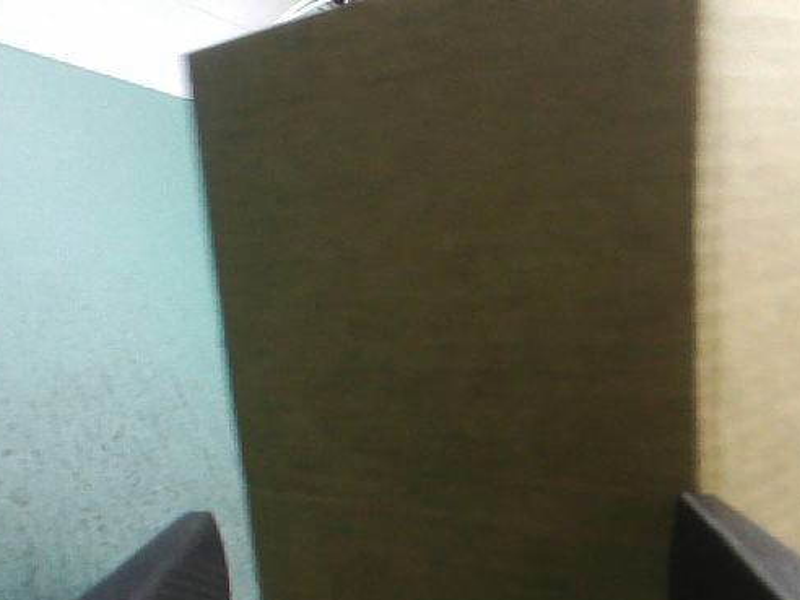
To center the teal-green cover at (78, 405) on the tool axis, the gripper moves 20 cm to the left and 12 cm down.
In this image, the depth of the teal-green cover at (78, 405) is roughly 45 cm.
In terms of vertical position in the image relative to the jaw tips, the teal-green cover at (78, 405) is further up.
